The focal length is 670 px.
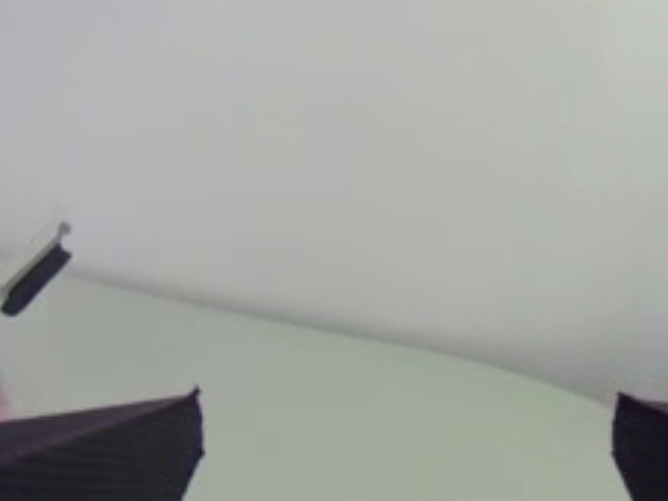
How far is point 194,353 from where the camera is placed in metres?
0.67

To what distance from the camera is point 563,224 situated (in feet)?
2.39

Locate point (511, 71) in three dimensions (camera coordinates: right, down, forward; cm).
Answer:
(18.6, -19.1, 67.5)

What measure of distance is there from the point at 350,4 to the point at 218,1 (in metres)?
0.14

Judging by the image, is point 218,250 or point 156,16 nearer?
point 156,16

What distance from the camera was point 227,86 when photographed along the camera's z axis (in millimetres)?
701

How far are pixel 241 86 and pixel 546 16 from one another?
1.098 ft

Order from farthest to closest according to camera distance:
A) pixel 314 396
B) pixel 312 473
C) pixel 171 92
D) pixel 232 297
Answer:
pixel 232 297 > pixel 171 92 > pixel 314 396 > pixel 312 473

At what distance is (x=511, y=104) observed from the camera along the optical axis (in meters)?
0.69

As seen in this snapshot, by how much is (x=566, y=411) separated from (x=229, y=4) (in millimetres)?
569

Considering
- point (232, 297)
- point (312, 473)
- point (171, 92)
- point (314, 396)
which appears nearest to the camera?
point (312, 473)

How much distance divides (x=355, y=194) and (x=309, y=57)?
0.523 feet

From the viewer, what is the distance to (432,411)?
2.105ft

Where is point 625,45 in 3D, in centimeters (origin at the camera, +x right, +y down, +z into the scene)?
(31.4, -22.6, 65.4)

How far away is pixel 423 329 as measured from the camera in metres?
0.79

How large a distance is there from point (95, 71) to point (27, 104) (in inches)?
3.88

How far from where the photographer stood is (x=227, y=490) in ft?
1.60

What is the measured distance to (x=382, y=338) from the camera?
0.79 metres

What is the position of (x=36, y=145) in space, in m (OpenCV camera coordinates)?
(-0.359, -0.123, 0.737)

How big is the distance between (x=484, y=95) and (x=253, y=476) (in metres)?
0.45

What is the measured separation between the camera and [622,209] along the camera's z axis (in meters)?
0.72

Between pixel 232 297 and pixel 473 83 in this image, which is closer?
pixel 473 83

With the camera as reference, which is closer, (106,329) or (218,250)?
(106,329)
